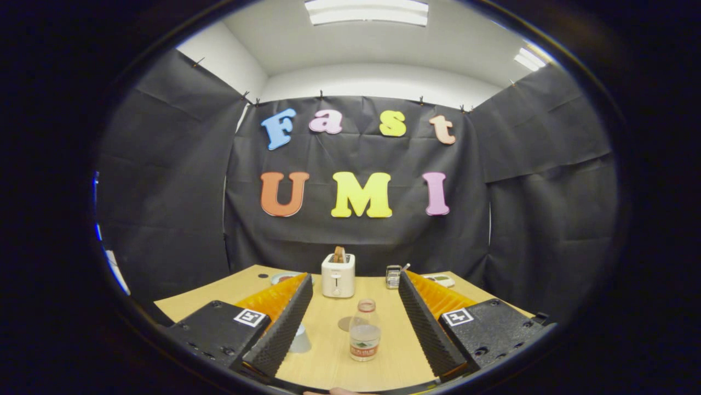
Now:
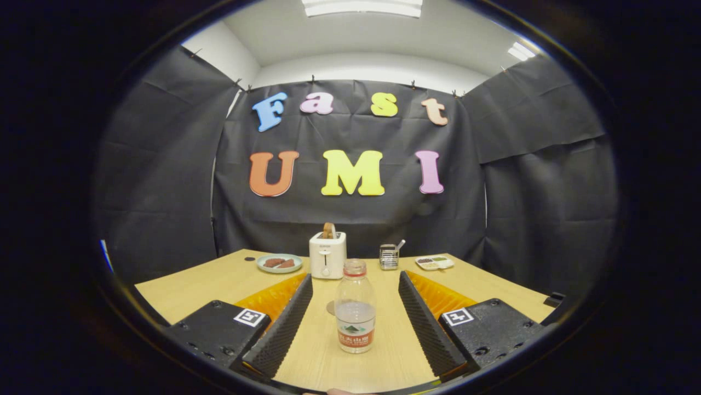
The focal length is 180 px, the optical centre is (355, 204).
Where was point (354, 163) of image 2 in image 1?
[362, 185]
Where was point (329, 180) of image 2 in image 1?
[338, 202]
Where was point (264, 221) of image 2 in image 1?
[276, 239]
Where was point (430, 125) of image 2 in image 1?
[437, 145]
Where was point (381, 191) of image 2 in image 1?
[389, 213]
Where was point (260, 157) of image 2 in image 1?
[271, 177]
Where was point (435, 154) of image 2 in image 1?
[441, 176]
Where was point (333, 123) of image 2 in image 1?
[342, 144]
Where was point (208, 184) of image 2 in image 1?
[219, 202]
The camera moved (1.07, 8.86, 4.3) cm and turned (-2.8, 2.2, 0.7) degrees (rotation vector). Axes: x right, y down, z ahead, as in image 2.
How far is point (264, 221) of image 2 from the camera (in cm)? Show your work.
Same point in image 1: (276, 239)
Lens distortion: too large to triangulate
Depth: about 90.6 cm
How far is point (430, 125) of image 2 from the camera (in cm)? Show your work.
Same point in image 1: (437, 145)
Lens distortion: too large to triangulate
Depth: about 105.5 cm
